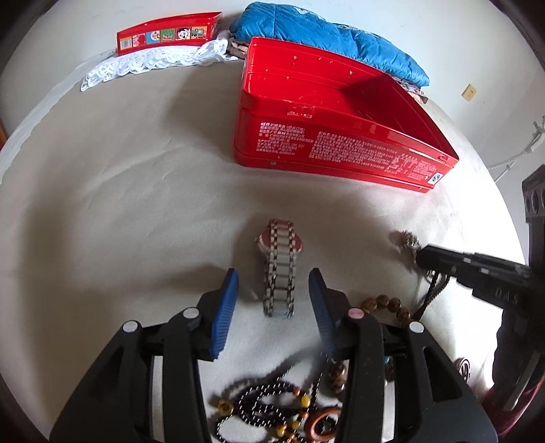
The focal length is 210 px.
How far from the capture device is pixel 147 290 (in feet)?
0.363

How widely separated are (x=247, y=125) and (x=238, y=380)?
169mm

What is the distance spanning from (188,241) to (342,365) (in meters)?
0.132

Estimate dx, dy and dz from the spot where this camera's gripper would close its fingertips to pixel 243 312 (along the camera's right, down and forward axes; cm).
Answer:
(-1.8, 1.9, -1.2)

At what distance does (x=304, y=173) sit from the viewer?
0.182m

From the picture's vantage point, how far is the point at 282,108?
0.411ft

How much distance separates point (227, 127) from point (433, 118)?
0.588 meters

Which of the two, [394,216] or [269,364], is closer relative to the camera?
[269,364]

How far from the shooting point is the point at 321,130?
141 millimetres

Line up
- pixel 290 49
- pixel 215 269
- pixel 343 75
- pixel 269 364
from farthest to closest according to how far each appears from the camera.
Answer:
pixel 343 75 → pixel 290 49 → pixel 215 269 → pixel 269 364

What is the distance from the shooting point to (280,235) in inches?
4.83

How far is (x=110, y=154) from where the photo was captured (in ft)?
0.500

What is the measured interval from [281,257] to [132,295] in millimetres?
99

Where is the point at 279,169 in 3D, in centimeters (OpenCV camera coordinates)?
(0.5, -4.8, 17.8)

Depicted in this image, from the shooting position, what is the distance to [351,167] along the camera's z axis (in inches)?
7.02

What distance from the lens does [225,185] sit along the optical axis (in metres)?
0.159

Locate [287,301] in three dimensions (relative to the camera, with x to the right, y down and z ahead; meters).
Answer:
(0.007, 0.042, 0.108)

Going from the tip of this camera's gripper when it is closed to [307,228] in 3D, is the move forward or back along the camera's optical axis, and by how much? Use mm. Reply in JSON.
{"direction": "forward", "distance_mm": 24}

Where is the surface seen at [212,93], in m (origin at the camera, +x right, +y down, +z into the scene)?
(-0.079, -0.169, 0.224)

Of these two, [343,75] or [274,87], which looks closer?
[274,87]

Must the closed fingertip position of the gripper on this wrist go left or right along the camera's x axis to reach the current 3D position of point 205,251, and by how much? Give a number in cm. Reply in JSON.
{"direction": "left", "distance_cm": 4.4}

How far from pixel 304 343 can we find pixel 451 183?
0.341 metres

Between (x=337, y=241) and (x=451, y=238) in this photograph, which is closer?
(x=337, y=241)

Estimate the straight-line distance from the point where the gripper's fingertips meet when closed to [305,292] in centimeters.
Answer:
2.3

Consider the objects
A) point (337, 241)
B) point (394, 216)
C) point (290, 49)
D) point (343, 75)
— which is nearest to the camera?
point (337, 241)

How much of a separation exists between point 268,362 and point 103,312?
11.2cm

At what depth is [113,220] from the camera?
0.126 m
